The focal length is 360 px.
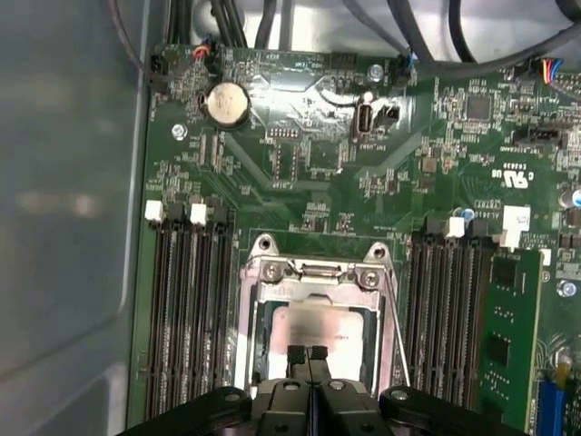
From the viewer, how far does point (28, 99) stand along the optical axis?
0.336 ft

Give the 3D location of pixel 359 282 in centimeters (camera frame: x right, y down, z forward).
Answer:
(3.3, 2.9, 17.0)

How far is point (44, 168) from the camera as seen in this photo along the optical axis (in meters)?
0.112

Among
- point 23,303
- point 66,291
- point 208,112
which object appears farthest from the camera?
point 208,112

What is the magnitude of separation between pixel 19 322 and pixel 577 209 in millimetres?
232

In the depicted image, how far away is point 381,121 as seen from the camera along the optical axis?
6.85 inches

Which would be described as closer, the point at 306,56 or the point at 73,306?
the point at 73,306

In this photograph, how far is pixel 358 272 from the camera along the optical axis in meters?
0.170

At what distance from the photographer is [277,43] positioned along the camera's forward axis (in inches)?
7.56

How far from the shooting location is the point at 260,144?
0.581 feet

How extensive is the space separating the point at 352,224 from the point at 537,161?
0.096 metres

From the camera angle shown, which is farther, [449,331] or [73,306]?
[449,331]

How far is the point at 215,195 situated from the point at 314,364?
3.57 inches

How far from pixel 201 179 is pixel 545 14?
19.9 cm

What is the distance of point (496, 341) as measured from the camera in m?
0.158

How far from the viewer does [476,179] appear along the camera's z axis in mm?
175

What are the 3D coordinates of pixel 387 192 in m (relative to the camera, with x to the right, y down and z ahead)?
(0.048, -0.015, 0.176)

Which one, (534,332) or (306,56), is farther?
(306,56)

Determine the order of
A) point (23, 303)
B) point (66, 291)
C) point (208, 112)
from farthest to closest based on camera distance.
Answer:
point (208, 112) → point (66, 291) → point (23, 303)

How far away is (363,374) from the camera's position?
0.559 ft

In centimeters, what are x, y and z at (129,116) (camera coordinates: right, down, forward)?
(-7.3, -4.8, 16.5)

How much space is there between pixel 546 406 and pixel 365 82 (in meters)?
0.178

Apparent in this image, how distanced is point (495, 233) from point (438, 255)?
0.031 metres
